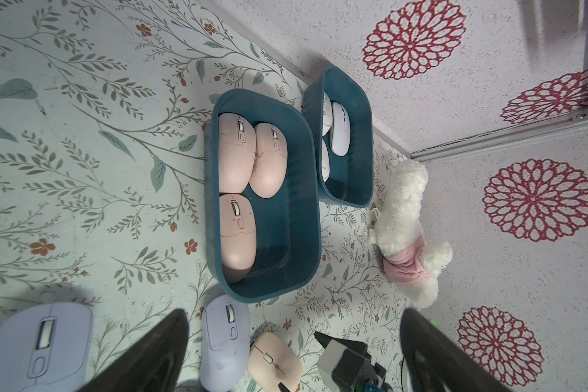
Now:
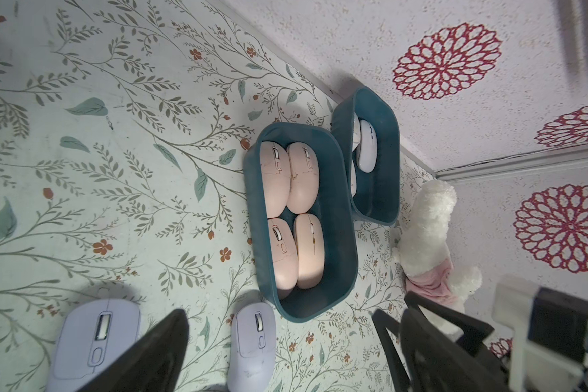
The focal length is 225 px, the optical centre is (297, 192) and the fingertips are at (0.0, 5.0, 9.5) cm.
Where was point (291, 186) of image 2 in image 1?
[256, 164]
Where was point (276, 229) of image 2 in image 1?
[234, 204]
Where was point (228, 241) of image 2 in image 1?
[193, 232]
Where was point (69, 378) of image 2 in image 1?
out of view
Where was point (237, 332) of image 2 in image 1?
[207, 325]
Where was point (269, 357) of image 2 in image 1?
[242, 348]
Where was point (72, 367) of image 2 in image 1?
[8, 381]
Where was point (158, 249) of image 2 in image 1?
[112, 245]
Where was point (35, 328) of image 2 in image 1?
out of view
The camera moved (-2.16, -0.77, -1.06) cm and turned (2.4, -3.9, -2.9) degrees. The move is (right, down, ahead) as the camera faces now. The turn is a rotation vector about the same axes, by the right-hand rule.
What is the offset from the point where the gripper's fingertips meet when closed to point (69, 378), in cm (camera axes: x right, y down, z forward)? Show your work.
Match in image 1: out of view, so can't triangulate
Depth ≈ 17.4 cm
Right of the camera ≈ -17.7 cm
Down from the camera ≈ 13.6 cm
From the fingertips = (right, down, depth) − fingertips = (-17.7, 13.6, 17.4) − (0.0, 5.0, 9.5) = (-17.7, 8.6, 7.9) cm
Between the fingers? no
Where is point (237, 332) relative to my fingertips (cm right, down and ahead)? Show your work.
Match in image 1: (207, 325)
Lens distortion: small
Without the rotation = (207, 325) rotated by (-2.4, 3.9, 2.9) degrees = (216, 330)
Shift in x = 216 − 237 = -21 px
Pixels from centre = 216 − 297 = -81 px
Depth = (focal length × move right − pixels from centre × move ahead) / shift = (225 × (-2.16) − (-81) × (-1.06)) / (-21) = (-486 − 85.86) / (-21) = -571.86 / (-21) = 27.2 cm
Right of the camera ≈ -7.2 cm
Down from the camera ≈ 15.8 cm
From the fingertips = (right, down, depth) − fingertips = (-7.2, 15.8, 27.2) − (0.0, 5.0, 9.5) = (-7.2, 10.8, 17.7) cm
Between the fingers? no
